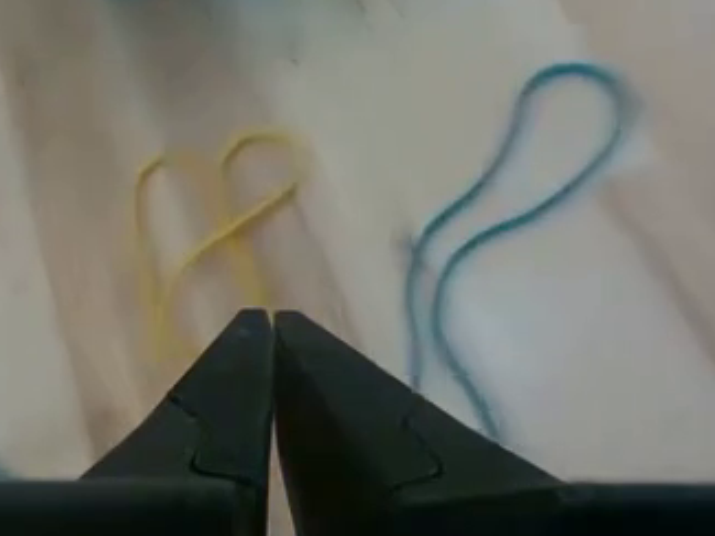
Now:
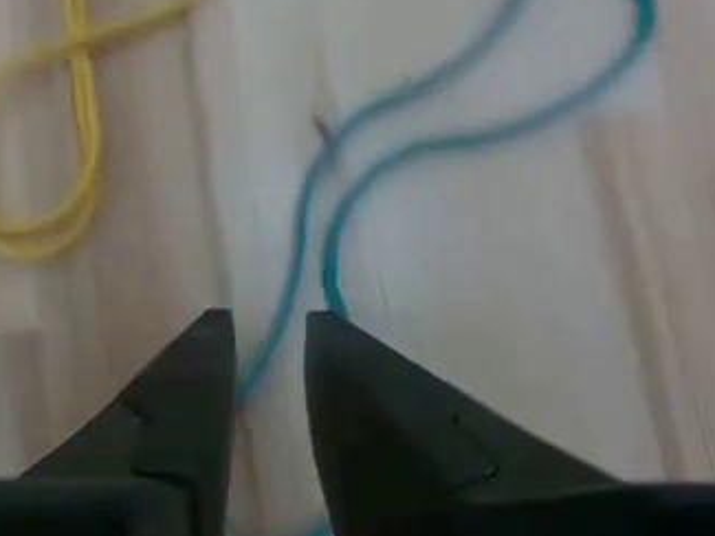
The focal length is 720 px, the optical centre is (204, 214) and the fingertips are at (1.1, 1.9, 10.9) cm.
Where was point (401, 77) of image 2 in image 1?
[452, 196]
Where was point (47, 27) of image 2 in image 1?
[205, 228]
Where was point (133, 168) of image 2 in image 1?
[283, 304]
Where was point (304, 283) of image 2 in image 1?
[425, 356]
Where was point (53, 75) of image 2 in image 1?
[218, 257]
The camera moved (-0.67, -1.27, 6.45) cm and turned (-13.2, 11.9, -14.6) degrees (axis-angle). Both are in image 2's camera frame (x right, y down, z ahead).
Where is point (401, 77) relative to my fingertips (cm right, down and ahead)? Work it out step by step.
Same point in image 1: (452, 196)
Lens distortion: small
Without the rotation = (452, 196) rotated by (13.2, -11.9, 14.6) degrees = (316, 76)
Disparity in x = 316 - 401 = -85 px
Pixels from centre = 316 - 204 = 112 px
Depth = (focal length × move right - pixels from centre × move ahead) / disparity = (720 × (-0.67) - 112 × 6.45) / (-85) = (-482.4 - 722.4) / (-85) = -1204.8 / (-85) = 14.2 cm
Right of the camera = (x - centre x) × depth / focal length = (401 - 204) × 14.2 / 720 = 3.9 cm
Down from the camera = (y - centre y) × depth / focal length = (77 - 214) × 14.2 / 720 = -2.7 cm
Offset = (right, down, depth) - fingertips = (3.9, -2.7, 14.2) - (1.1, 1.9, 10.9) = (2.8, -4.6, 3.3) cm
Would closing now pinch that exact spot? no
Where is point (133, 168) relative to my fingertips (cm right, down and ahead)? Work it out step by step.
Same point in image 1: (283, 304)
Lens distortion: small
Without the rotation = (283, 304) rotated by (13.2, -11.9, 14.6) degrees = (130, 136)
Disparity in y = 136 - 168 = -32 px
Pixels from centre = 136 - 214 = -78 px
Depth = (focal length × move down - pixels from centre × move ahead) / disparity = (720 × (-1.27) - (-78) × 6.45) / (-32) = (-914.4 - (-503.1)) / (-32) = -411.3 / (-32) = 12.9 cm
Right of the camera = (x - centre x) × depth / focal length = (133 - 204) × 12.9 / 720 = -1.3 cm
Down from the camera = (y - centre y) × depth / focal length = (168 - 214) × 12.9 / 720 = -0.8 cm
Offset = (right, down, depth) - fingertips = (-1.3, -0.8, 12.9) - (1.1, 1.9, 10.9) = (-2.4, -2.7, 2.0) cm
Would closing now pinch that exact spot? no
